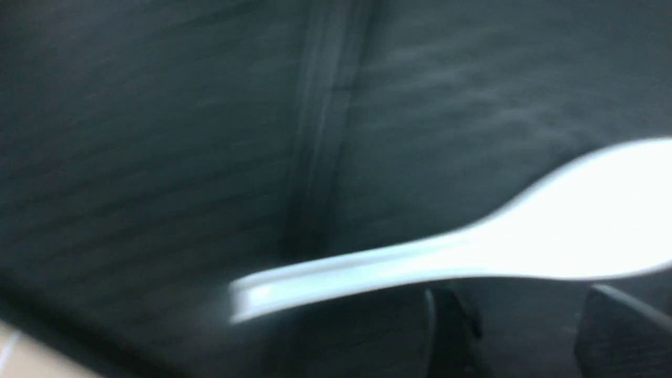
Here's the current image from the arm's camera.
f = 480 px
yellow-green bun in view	No.
